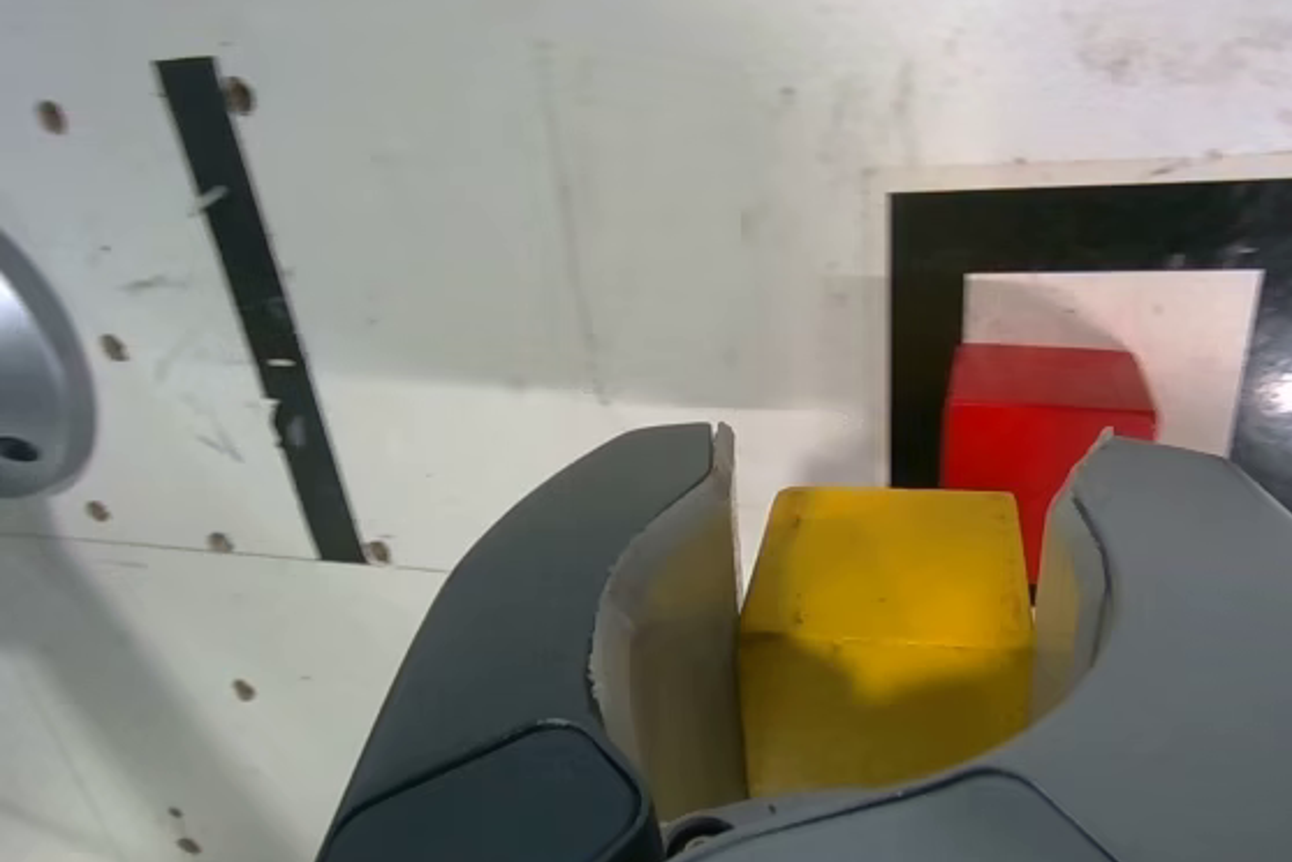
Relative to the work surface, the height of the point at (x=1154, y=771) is 165 millimeters.
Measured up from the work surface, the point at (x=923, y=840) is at 173 millimeters.
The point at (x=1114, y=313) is 0 millimeters above the work surface.
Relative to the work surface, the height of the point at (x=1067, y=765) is 165 millimeters.
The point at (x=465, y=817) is 174 millimeters above the work surface.
